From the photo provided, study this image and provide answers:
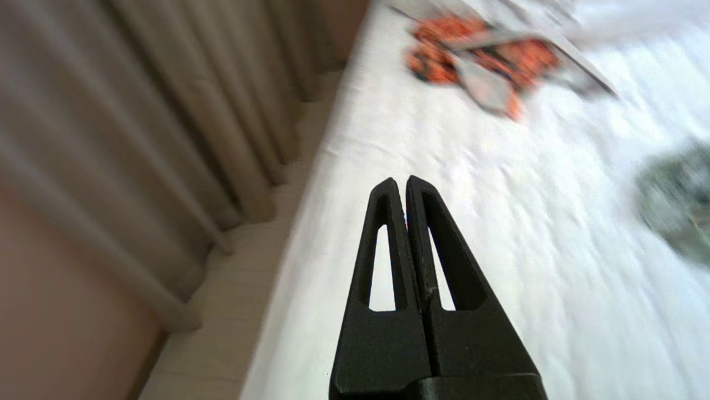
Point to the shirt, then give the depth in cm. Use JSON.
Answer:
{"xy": [703, 204], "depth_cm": 61.1}

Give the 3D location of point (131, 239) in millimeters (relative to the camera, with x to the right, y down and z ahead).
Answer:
(-722, 127, 1298)

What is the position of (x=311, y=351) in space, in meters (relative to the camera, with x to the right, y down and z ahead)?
(-0.070, 0.247, 0.640)

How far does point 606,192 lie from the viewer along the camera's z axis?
0.70 metres

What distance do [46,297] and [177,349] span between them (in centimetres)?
42.6

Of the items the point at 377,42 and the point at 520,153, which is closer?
the point at 520,153

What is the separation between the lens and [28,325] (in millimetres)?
1007

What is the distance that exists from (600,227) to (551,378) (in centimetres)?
28.3

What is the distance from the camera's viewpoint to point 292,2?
198.9 cm

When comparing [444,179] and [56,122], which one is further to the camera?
[56,122]

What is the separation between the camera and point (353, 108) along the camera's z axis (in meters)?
1.04

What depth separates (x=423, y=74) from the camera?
1.06m

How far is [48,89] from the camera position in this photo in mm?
1000

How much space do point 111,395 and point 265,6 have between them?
5.270 feet

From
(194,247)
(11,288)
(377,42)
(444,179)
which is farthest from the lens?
(194,247)

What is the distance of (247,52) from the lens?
156.1 cm

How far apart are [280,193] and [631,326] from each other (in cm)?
150.8

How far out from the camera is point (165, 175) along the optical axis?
136.7 cm
